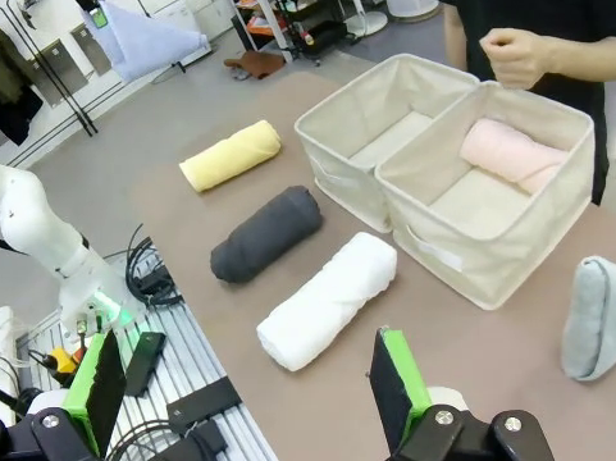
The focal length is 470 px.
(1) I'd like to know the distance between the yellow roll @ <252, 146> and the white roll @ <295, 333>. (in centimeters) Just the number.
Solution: 48.4
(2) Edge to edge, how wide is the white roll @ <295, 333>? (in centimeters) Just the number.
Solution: 7.6
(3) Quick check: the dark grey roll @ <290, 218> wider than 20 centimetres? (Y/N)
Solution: N
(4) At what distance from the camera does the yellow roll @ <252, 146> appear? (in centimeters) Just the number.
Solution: 96.9
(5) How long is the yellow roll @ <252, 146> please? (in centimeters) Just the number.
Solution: 21.1
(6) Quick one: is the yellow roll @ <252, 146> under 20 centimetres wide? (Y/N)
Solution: Y
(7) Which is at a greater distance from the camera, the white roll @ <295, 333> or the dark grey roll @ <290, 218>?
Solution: dark grey roll
